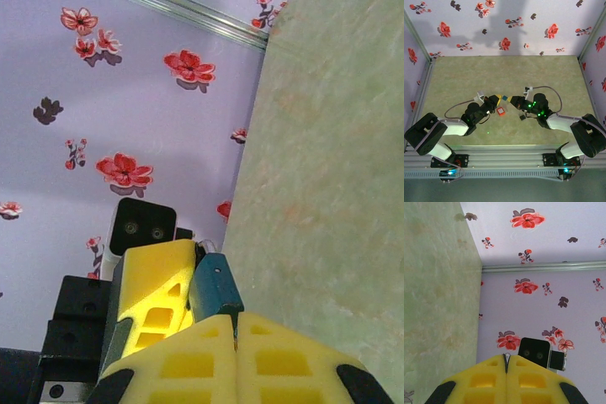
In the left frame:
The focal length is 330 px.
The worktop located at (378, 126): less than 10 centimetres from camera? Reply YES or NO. NO
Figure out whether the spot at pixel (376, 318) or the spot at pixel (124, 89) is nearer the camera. the spot at pixel (376, 318)
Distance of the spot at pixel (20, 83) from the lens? 67.4 centimetres
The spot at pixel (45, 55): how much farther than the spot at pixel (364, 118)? 36.8 centimetres
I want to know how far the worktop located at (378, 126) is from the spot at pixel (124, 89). 56.1 centimetres
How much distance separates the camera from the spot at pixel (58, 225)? 68.8 centimetres
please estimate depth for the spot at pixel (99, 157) 70.5 centimetres
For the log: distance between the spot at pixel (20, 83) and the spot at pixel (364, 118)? 65.0 centimetres
